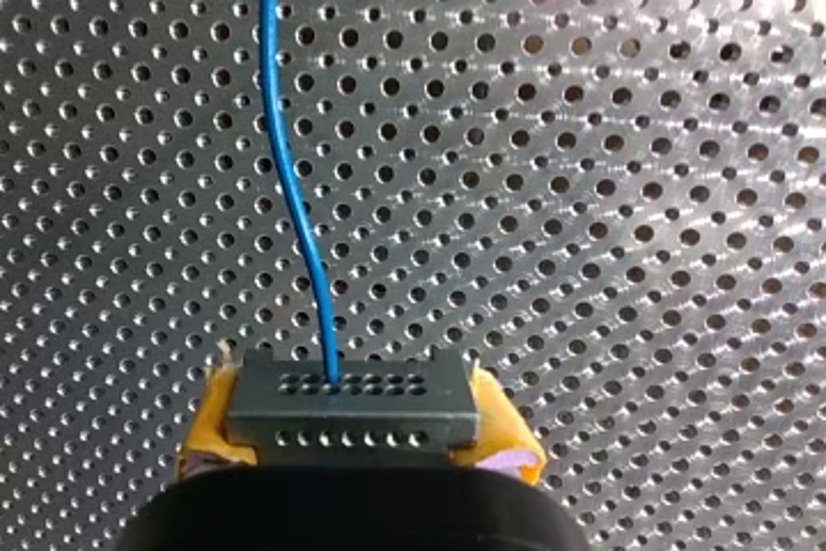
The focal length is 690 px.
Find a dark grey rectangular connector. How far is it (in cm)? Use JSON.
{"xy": [388, 418], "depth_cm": 11.2}
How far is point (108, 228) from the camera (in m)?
0.365
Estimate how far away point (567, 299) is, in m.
0.335
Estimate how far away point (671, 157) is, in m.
0.305
